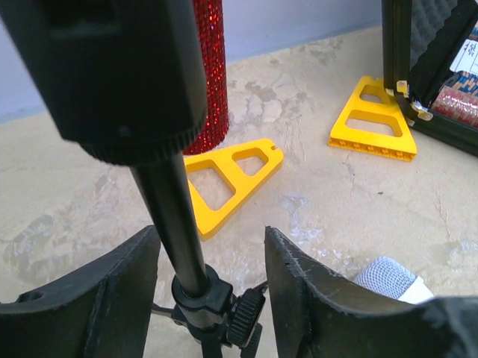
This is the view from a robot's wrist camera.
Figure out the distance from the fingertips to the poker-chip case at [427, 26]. 0.431 meters.
